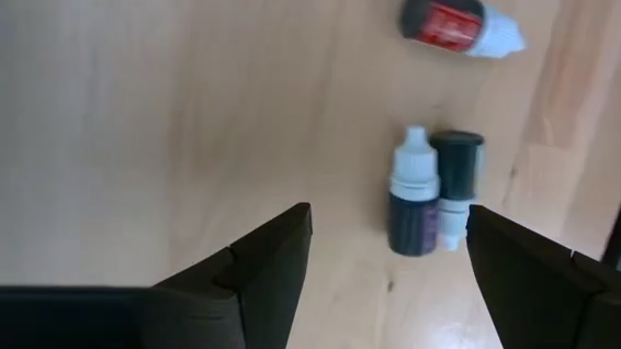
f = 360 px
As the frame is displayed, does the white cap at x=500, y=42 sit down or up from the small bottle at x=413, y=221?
up

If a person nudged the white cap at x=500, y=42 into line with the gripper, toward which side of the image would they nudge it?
left

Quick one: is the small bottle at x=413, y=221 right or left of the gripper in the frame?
right

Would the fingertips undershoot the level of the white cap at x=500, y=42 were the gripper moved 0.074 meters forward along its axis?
no

